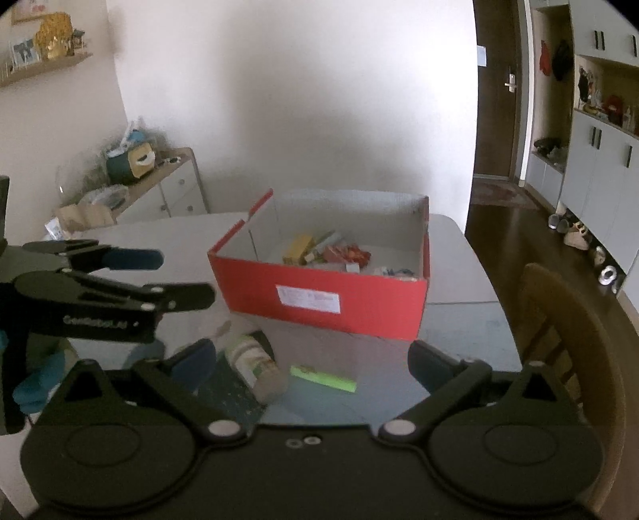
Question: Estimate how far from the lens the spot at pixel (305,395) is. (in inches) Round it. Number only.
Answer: 12

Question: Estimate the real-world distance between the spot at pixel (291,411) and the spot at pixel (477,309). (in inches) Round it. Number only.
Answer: 11

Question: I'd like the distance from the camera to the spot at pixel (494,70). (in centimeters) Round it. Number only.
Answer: 181

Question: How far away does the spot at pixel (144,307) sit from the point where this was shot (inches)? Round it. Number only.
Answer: 5

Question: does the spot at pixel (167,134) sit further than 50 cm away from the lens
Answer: yes

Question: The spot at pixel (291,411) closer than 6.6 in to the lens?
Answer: no

